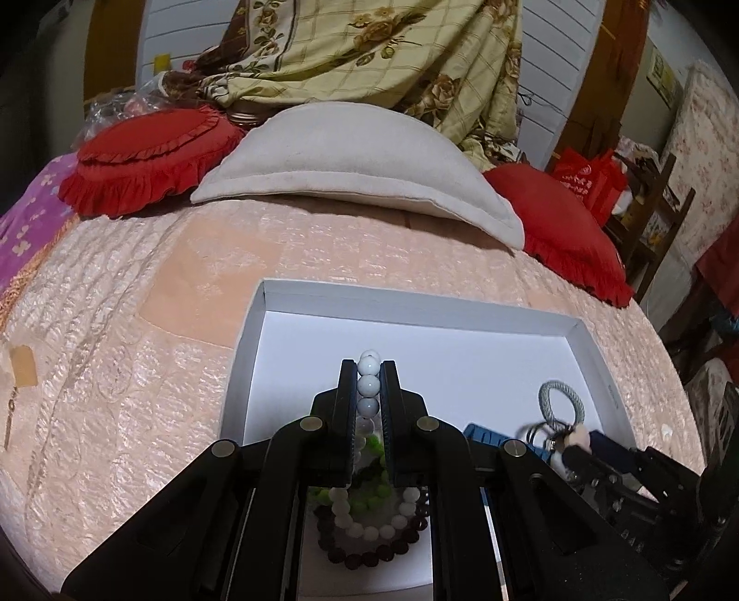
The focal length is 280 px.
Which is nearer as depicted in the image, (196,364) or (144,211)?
(196,364)

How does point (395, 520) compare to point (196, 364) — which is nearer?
point (395, 520)

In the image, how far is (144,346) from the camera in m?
0.16

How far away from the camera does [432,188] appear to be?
1.011 feet

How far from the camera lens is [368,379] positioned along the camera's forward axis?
0.12 m

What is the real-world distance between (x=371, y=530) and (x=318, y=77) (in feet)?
3.01

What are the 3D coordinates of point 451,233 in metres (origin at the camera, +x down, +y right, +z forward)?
(-0.094, 0.115, 0.364)

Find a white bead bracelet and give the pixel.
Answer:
(368, 385)

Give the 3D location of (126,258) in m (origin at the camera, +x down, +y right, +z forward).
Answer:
(-0.046, -0.244, 0.212)

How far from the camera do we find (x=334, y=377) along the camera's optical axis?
190mm

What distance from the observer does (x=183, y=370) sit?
0.16 m

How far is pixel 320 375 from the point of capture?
188 mm

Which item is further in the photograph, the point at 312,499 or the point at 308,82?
the point at 308,82

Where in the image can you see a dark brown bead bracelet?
(370, 560)

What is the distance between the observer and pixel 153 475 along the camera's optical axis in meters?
0.11

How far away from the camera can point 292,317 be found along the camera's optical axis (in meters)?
0.22

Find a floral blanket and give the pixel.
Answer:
(370, 56)

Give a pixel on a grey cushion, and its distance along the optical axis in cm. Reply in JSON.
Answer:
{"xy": [350, 157], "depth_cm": 29.5}

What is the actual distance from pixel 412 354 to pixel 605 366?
0.22 meters

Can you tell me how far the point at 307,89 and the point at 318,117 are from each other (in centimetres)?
45.3

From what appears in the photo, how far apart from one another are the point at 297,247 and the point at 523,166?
522mm

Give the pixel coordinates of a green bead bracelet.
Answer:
[370, 451]
